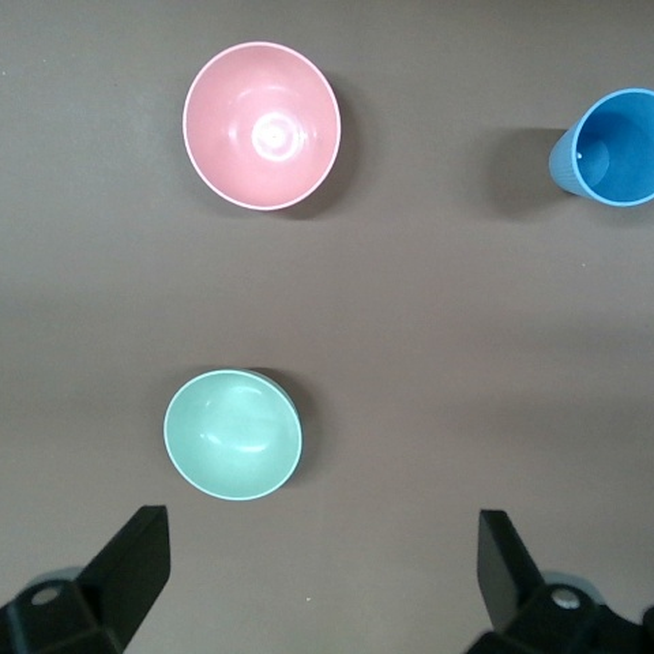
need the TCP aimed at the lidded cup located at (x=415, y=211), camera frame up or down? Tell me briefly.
I can't spot any lidded cup.
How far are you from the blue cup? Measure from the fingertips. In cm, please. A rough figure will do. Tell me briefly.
Distance from the fingertips to the blue cup: 43 cm.
